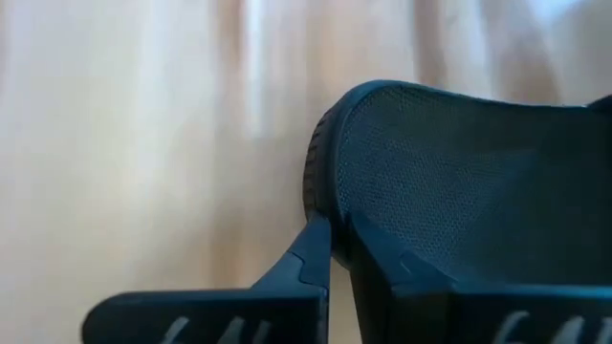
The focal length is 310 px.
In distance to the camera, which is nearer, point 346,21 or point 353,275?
point 353,275

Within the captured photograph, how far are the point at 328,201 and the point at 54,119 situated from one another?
109mm

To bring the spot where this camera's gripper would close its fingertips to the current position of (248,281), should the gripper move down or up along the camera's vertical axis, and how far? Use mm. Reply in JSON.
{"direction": "down", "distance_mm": 23}

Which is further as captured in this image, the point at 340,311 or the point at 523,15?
the point at 523,15

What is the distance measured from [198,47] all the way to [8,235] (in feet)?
0.323

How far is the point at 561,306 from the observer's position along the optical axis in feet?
0.114

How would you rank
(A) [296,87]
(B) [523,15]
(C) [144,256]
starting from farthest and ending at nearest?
(B) [523,15], (A) [296,87], (C) [144,256]

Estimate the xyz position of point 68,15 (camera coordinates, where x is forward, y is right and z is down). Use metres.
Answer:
(0.126, -0.100, -0.065)

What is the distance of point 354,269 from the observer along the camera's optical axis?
85 mm

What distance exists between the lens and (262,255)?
12.1 centimetres

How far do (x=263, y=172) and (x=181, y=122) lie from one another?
0.128ft

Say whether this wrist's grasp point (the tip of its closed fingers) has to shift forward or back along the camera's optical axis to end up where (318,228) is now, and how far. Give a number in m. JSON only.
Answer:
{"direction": "back", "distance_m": 0.019}

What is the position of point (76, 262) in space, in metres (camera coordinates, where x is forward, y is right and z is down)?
(0.109, -0.084, 0.031)

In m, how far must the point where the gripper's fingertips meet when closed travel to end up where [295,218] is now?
0.025

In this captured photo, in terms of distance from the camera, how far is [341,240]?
90mm

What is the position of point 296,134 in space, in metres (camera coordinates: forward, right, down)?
(0.134, -0.007, -0.017)

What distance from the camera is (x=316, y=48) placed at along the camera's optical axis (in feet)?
0.473

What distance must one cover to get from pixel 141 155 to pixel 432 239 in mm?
126

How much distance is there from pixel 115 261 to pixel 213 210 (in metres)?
0.038

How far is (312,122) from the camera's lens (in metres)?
0.136

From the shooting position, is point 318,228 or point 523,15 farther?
point 523,15

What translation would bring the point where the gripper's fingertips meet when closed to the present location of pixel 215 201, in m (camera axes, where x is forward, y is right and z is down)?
(0.013, -0.049, -0.008)

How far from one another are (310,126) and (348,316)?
8.0 cm

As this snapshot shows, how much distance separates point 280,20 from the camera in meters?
0.144

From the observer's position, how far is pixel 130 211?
115mm

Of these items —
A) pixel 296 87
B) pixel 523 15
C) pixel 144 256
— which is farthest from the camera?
pixel 523 15

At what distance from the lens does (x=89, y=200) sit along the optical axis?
11.4 cm
